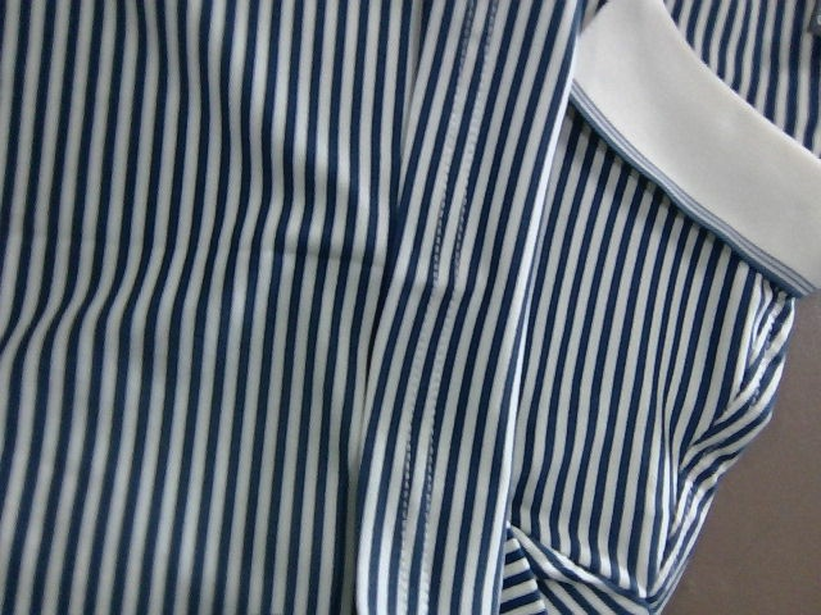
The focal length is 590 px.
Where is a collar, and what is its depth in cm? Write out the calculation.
Pixel: (725, 165)
Endpoints: (666, 192), (751, 106)
Size in pixels = √((751 − 666)² + (192 − 106)²) = 121 px
Physical size ≈ 4.0 cm
Distance = focal length × physical size / size in pixels = 590 × 4.0 / 121 = 19.5 cm
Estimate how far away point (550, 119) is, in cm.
17.6
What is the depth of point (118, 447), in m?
0.163
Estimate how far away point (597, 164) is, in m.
0.190
